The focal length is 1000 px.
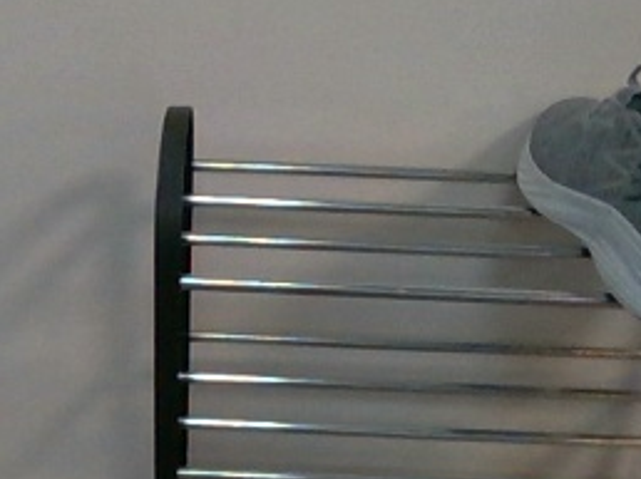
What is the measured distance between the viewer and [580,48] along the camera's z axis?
0.682m

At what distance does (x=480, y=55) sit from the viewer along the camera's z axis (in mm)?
680

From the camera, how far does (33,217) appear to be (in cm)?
72.4

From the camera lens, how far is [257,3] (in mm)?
660

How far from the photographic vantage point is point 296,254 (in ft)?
2.452

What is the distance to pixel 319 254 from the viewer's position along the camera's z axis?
0.748 metres

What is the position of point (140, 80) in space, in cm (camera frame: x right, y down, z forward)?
(-12.4, -10.8, 67.8)

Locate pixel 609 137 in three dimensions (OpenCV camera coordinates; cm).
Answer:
(16.4, -5.7, 60.3)

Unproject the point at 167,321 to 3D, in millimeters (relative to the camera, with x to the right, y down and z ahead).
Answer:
(-92, 49, 588)

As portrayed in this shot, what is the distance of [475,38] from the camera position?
2.216ft

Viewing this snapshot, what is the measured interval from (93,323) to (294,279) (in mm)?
164

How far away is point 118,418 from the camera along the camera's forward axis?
0.811 meters

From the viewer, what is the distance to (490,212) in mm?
716
